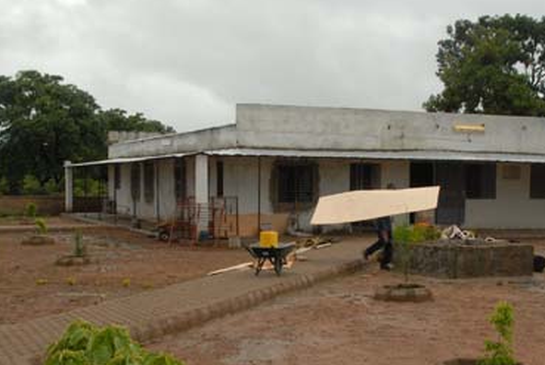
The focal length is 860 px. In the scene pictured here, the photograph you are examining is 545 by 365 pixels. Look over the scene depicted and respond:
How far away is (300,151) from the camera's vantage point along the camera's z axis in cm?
2256

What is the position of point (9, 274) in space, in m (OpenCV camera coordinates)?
(-4.66, 1.63, 15.35)

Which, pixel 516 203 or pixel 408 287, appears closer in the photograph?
pixel 408 287

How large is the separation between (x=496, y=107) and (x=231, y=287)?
108ft

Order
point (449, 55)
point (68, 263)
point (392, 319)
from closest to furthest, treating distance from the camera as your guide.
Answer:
point (392, 319)
point (68, 263)
point (449, 55)

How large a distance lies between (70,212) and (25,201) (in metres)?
1.86

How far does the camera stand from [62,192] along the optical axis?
129 feet

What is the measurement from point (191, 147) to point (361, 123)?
5.13m

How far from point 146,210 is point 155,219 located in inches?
54.9

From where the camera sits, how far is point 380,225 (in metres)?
15.9

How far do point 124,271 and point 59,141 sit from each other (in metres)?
25.3

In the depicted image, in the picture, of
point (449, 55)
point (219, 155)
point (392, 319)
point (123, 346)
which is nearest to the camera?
point (123, 346)

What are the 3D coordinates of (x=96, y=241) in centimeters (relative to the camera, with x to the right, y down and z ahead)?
(-460, 155, 2265)

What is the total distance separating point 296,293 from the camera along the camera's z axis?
42.5 feet

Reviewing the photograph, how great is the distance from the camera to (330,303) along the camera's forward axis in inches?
464

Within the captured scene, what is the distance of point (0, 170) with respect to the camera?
40540 mm

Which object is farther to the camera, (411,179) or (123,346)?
(411,179)

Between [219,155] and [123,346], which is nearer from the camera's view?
[123,346]

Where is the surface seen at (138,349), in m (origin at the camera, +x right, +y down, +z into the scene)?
(-0.87, 1.08, 5.55)

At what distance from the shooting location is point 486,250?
14.8 m

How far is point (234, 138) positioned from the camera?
22764mm

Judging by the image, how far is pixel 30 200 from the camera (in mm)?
36600

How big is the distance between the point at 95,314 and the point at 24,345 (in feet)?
6.70
